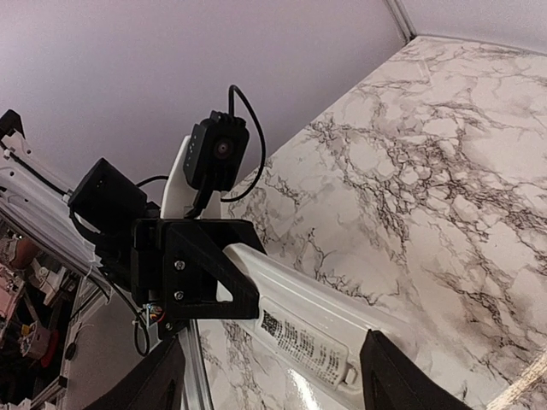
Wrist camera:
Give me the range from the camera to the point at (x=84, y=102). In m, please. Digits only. 0.496
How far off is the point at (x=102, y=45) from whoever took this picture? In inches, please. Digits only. 18.0
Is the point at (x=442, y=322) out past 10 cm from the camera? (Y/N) Y
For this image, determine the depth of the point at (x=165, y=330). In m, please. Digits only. 0.425
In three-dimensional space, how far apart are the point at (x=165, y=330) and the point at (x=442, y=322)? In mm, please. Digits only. 395
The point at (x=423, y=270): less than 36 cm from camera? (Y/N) Y
